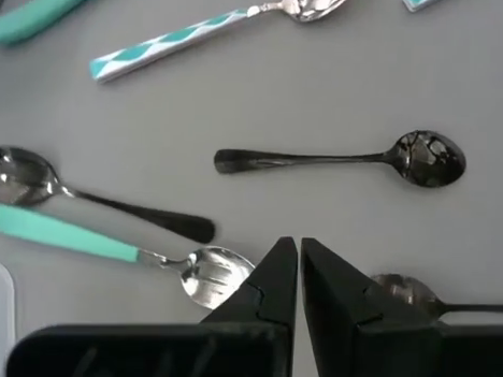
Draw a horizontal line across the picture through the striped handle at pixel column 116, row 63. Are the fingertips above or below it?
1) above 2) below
2)
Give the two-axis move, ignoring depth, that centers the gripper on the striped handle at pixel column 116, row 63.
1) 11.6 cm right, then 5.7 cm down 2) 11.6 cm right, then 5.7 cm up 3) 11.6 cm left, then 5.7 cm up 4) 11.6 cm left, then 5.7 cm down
3)
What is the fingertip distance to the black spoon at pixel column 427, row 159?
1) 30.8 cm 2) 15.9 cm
2)
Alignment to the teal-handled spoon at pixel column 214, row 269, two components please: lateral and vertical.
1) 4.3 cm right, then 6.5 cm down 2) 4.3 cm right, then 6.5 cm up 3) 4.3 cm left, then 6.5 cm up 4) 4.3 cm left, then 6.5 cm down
4)
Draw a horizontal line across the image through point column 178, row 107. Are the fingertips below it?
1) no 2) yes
2)
